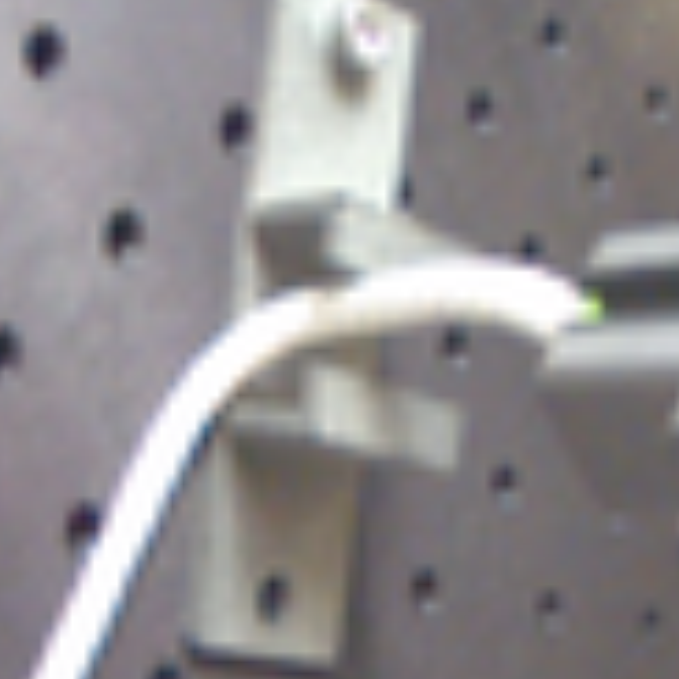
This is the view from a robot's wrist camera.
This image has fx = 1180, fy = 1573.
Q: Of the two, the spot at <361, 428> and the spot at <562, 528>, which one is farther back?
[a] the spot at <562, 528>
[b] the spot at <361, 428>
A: [a] the spot at <562, 528>
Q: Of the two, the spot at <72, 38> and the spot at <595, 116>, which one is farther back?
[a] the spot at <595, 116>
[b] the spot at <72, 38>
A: [a] the spot at <595, 116>
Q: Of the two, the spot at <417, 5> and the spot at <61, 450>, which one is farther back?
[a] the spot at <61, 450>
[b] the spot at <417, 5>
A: [b] the spot at <417, 5>
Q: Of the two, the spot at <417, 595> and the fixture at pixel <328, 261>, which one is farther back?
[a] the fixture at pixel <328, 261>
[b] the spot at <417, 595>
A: [b] the spot at <417, 595>
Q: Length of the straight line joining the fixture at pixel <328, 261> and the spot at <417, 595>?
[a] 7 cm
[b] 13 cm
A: [a] 7 cm
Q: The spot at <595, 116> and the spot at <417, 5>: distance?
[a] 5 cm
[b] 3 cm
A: [a] 5 cm
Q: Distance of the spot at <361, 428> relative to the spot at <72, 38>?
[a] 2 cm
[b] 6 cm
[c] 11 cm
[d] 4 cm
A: [b] 6 cm
